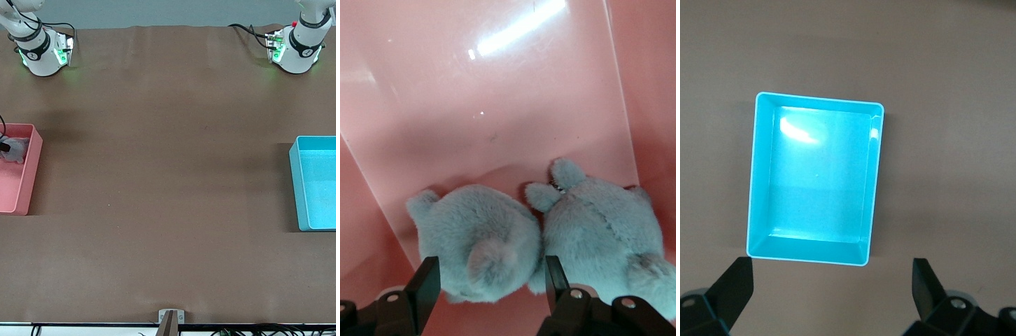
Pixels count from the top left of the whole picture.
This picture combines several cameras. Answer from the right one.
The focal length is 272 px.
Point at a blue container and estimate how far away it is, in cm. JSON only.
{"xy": [813, 179], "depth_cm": 62.2}
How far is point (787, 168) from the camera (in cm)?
61.7
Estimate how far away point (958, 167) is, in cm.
63.3
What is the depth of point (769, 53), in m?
0.594
